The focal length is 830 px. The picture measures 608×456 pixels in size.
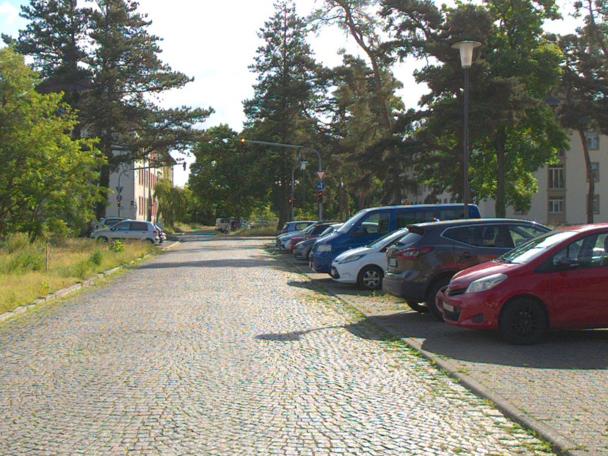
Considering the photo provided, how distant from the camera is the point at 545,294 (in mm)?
10813

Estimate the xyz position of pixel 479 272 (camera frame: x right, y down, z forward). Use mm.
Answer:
(2366, 571, 11348)

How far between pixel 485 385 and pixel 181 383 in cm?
295

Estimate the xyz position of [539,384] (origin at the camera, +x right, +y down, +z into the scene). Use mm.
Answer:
(2321, 1467, 8368)

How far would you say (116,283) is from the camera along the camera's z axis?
2159cm

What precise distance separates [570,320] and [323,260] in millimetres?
11796

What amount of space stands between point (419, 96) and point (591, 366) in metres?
40.2

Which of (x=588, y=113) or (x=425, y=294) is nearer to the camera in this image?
(x=425, y=294)

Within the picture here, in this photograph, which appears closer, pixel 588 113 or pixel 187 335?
pixel 187 335

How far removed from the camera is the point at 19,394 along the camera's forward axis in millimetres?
7369

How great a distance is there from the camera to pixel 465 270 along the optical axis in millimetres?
12002

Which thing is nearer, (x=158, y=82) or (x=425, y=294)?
(x=425, y=294)

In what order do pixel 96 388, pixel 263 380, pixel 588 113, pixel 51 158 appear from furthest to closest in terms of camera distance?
pixel 588 113 → pixel 51 158 → pixel 263 380 → pixel 96 388

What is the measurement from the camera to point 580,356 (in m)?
9.91

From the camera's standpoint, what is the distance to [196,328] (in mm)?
11842

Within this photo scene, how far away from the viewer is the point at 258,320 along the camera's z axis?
12657 mm

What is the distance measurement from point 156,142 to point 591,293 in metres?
53.0

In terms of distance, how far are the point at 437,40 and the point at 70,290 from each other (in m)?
32.4

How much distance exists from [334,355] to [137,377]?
2.55 m

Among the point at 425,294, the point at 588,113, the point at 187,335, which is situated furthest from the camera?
the point at 588,113

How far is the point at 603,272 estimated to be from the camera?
1102cm

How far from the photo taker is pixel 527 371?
29.3 ft

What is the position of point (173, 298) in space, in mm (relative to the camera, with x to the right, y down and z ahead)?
(-2598, 1348, 16397)
